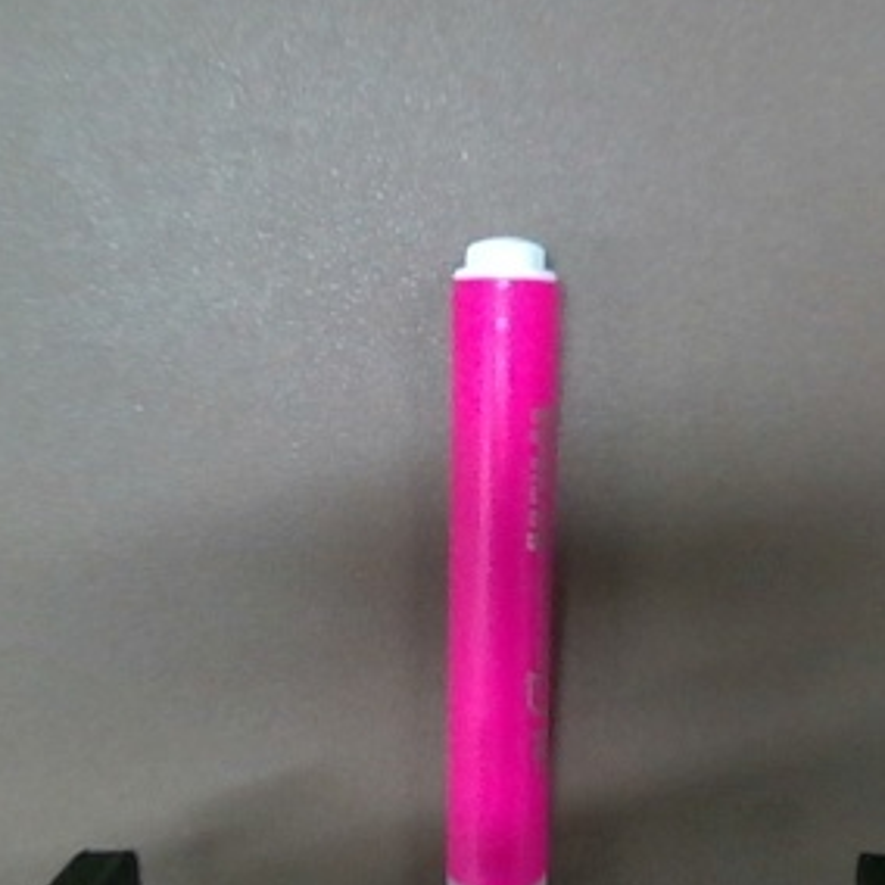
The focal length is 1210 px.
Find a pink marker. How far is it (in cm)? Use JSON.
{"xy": [509, 300], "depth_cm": 17.0}
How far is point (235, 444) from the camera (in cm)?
18.3
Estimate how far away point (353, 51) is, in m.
0.18
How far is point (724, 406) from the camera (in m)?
0.19
